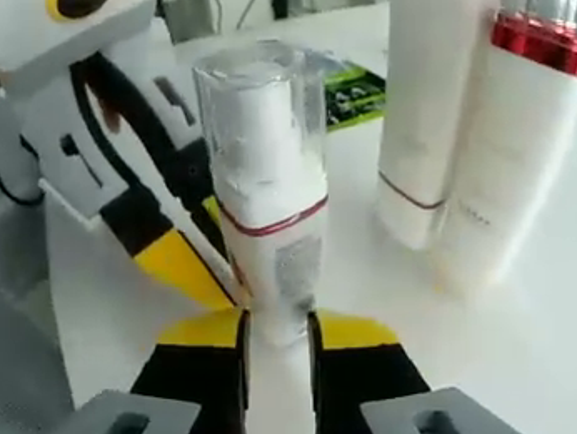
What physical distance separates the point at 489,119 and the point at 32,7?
0.160 m

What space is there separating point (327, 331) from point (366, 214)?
0.121 meters

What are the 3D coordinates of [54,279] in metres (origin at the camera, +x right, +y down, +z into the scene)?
(-0.138, 0.043, 0.176)

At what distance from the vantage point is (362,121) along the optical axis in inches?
11.38

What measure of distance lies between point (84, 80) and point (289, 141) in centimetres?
11.3

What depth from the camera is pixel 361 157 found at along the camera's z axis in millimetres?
252

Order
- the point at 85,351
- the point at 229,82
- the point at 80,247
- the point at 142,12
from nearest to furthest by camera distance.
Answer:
the point at 229,82 < the point at 142,12 < the point at 85,351 < the point at 80,247

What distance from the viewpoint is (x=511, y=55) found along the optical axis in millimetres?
89

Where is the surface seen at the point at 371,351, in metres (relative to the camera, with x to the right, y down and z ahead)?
(0.021, 0.036, 0.087)

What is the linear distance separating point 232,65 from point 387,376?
0.081m

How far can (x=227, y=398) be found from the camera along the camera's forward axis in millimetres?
72

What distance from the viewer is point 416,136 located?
149 millimetres

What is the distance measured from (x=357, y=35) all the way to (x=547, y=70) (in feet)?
1.501

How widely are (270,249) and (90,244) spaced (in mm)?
154

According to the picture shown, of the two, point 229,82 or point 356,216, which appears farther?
point 356,216

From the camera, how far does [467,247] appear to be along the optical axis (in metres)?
0.143

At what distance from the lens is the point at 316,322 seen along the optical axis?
0.343 feet

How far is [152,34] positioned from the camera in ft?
0.452

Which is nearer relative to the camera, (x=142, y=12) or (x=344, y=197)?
(x=142, y=12)

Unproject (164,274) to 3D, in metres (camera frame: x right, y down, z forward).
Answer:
(-0.047, 0.023, 0.129)

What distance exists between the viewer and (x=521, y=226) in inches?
4.77

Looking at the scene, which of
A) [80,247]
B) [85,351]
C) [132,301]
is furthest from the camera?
[80,247]

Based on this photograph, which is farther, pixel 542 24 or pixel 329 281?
pixel 329 281
